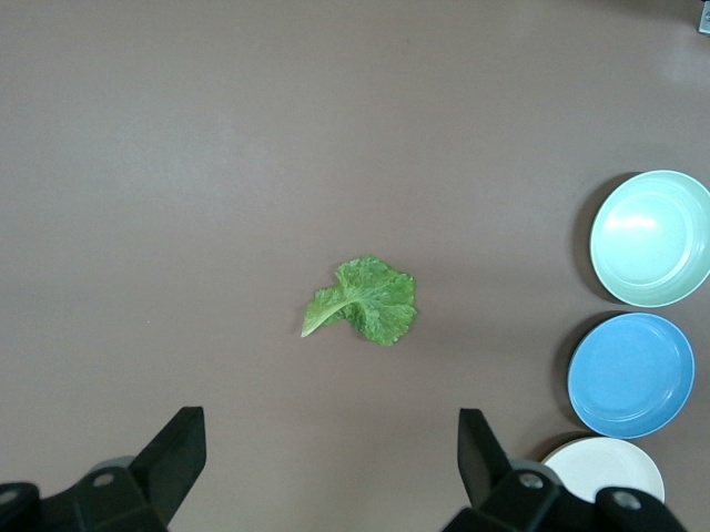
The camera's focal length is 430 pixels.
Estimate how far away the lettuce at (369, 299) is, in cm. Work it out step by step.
True size ≈ 14.3 cm
Opposite edges: (314, 293), (414, 305)
Apparent size = √((414 − 314)² + (305 − 293)²) = 101 px
Depth = focal length × true size / apparent size = 430 × 14.3 / 101 = 60.9 cm
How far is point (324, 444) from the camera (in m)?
0.651
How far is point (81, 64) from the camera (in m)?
0.559
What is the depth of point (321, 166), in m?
0.597
